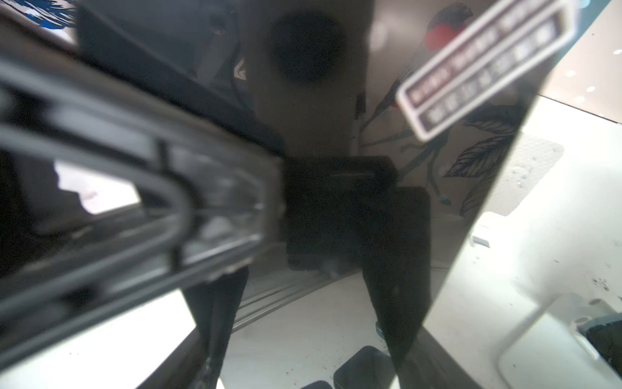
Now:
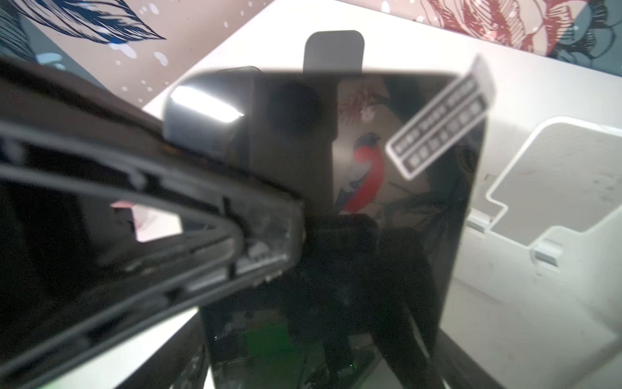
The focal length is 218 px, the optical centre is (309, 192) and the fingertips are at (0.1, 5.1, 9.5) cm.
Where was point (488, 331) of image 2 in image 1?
[439, 312]
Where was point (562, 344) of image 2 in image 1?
[496, 316]
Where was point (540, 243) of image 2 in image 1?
[476, 228]
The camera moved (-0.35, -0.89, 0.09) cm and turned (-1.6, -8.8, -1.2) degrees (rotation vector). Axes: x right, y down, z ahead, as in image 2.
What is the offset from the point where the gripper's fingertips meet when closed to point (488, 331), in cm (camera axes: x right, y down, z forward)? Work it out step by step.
In image 1: (439, 312)
Lens distortion: small
Without the rotation = (439, 312) rotated by (1.6, 8.8, 1.2) degrees = (484, 320)
Parallax in y = 320 - 331 = -11 px
Pixels from centre = 320 - 192 = 128 px
Depth = (focal length × move down - pixels from centre × move ahead) / parallax = (218 × (-0.89) - 128 × 0.09) / (-11) = (-194.02 - 11.52) / (-11) = -205.54 / (-11) = 18.7 cm
Right of the camera ≈ 15.4 cm
Down from the camera ≈ 11.2 cm
From the fingertips = (right, down, depth) - fingertips = (15.4, 11.2, 18.7) - (0.1, 5.1, 9.5) = (15.3, 6.1, 9.2) cm
Between the fingers? no
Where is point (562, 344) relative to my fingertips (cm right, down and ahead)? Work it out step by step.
In image 1: (496, 316)
Lens distortion: small
Without the rotation = (496, 316) rotated by (1.6, 8.8, 1.2) degrees = (556, 332)
Parallax in y = 332 - 344 = -12 px
Pixels from centre = 332 - 192 = 140 px
Depth = (focal length × move down - pixels from centre × move ahead) / parallax = (218 × (-0.89) - 140 × 0.09) / (-12) = (-194.02 - 12.6) / (-12) = -206.62 / (-12) = 17.2 cm
Right of the camera ≈ 20.1 cm
Down from the camera ≈ 11.2 cm
From the fingertips = (right, down, depth) - fingertips = (20.1, 11.2, 17.2) - (0.1, 5.1, 9.5) = (20.0, 6.1, 7.7) cm
Between the fingers? no
